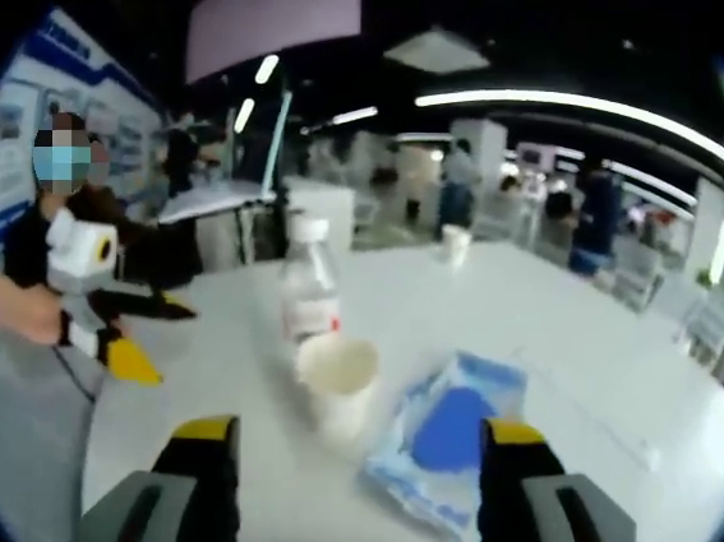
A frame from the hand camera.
Asked which side of the bottle at column 309, row 273 the plastic pack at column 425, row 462 is on, which answer would be the truth, right or left? Answer in JSON.
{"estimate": "right"}
If you rotated this photo by 180 degrees, would the bottle at column 309, row 273 be the higher of the two, compared with the paper cup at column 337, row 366? Answer in JSON.
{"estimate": "no"}
If a horizontal line swept down the image from its top edge, which would it touch first, the paper cup or the plastic pack? Answer in JSON.
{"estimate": "the paper cup"}
Is the list [the bottle at column 309, row 273, the plastic pack] already sorted by image x from smallest to largest, with x growing rightward? Answer in JSON.
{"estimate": "yes"}
